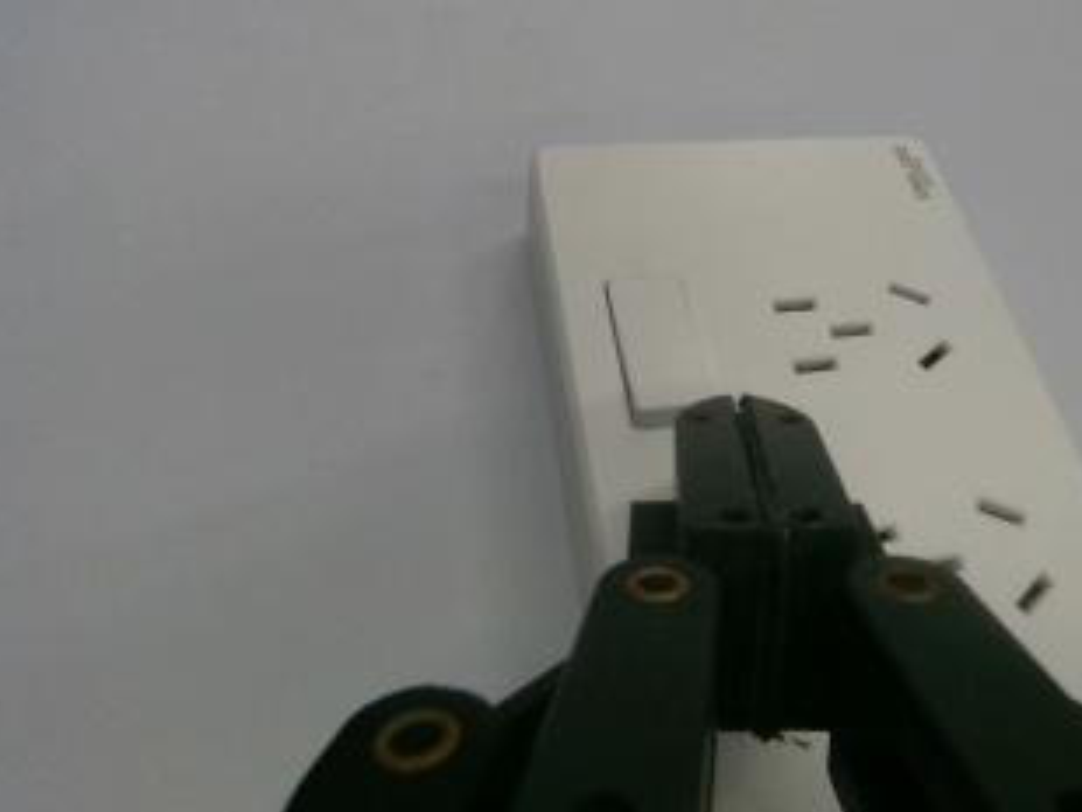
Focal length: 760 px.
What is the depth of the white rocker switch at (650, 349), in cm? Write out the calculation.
Real size ≈ 1.4 cm
Opposite edges: (622, 355), (700, 339)
Apparent size = sqrt((700 - 622)^2 + (355 - 339)^2) = 80 px
Distance from the camera = focal length * real size / apparent size = 760 * 1.4 / 80 = 13.3 cm
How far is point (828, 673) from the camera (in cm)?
7.8
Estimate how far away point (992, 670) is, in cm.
6.1
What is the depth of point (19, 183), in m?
0.153
